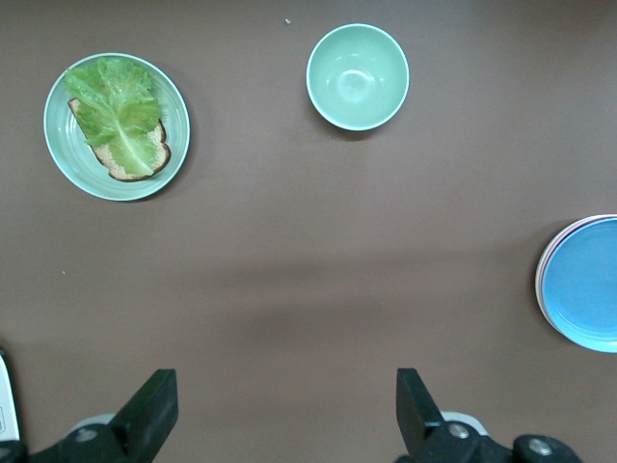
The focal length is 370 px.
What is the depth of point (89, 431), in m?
0.104
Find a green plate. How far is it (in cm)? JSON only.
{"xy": [73, 156], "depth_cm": 53.1}
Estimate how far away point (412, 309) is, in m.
0.579
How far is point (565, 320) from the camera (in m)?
0.574
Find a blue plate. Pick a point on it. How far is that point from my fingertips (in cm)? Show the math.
Where the fingertips would meet: pixel (288, 377), depth: about 16.4 cm
Blue plate: pixel (576, 296), depth: about 57.8 cm
Forward = object depth - fingertip depth = 57.8 - 16.4 = 41.4 cm
Right of the fingertips: about 42.4 cm
Down from the fingertips: about 3.3 cm
Straight-line distance = sqrt(forward^2 + right^2 + down^2) = sqrt(41.4^2 + 42.4^2 + 3.3^2) = 59.4 cm
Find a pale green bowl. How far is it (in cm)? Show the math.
Location: (357, 69)
Opposite edges: (358, 24), (358, 130)
Apparent span = 130 - 24 = 106 px
Real span: about 13.7 cm
Distance from the camera = focal length * real span / apparent span = 370 * 13.7 / 106 = 47.8 cm
